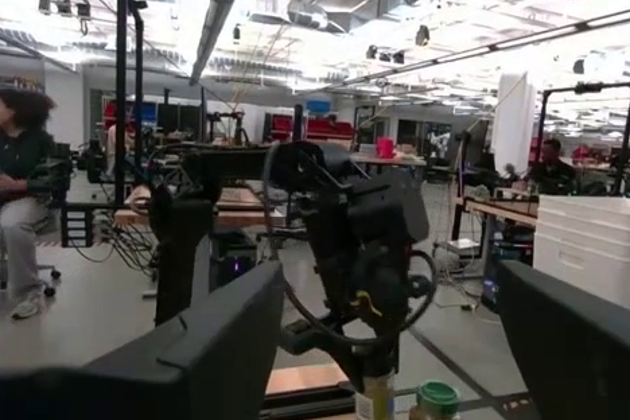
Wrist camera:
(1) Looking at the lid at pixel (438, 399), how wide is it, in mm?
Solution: ~42mm.
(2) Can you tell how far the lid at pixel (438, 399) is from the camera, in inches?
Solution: ~17.4in.
